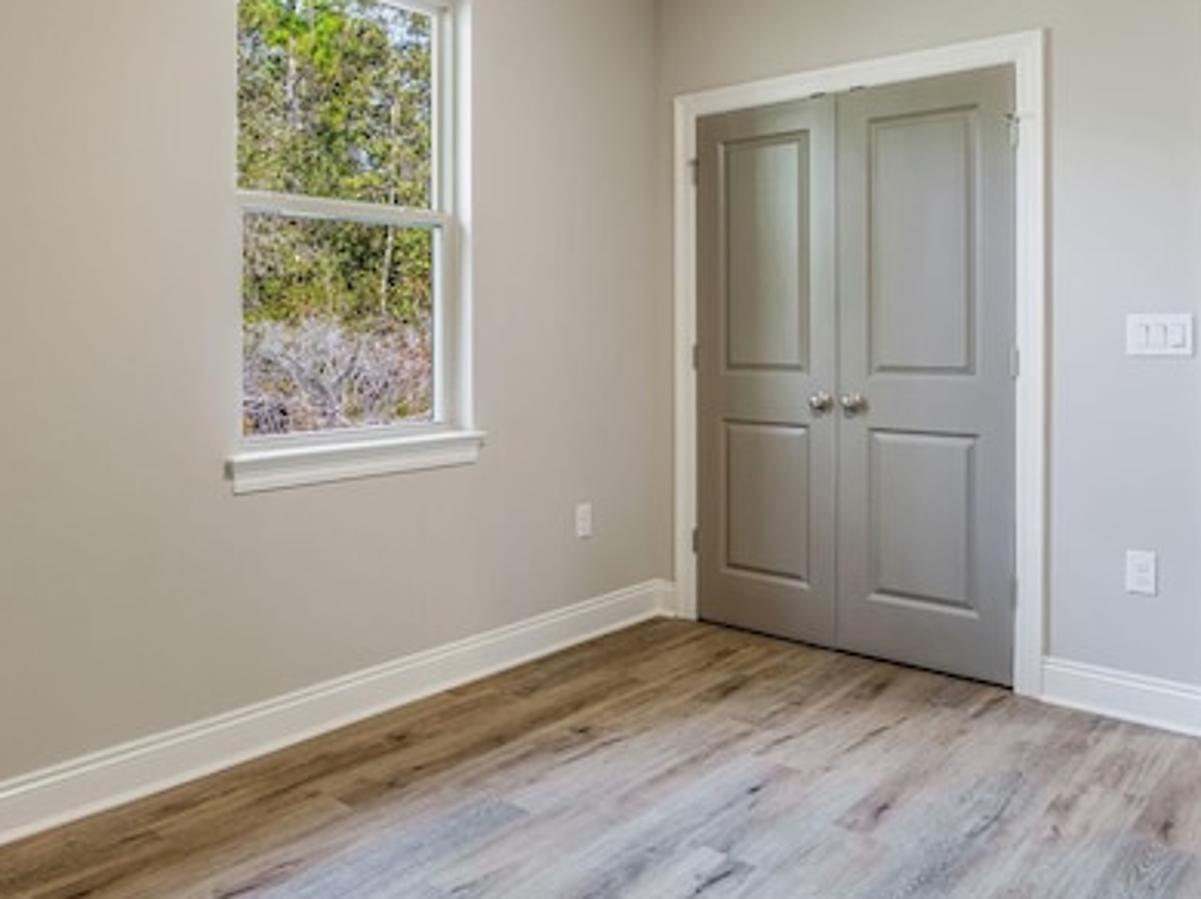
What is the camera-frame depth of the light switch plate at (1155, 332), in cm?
296.9
